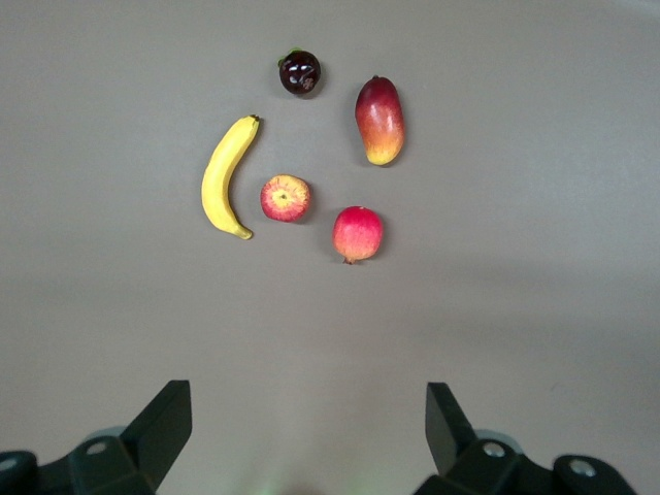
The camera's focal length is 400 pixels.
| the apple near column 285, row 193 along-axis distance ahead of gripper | 16.8 in |
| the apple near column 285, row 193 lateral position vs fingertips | left: 2.4 in |
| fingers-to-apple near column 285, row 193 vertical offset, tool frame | up: 4.3 in |
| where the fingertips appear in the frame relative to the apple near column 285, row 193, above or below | below |
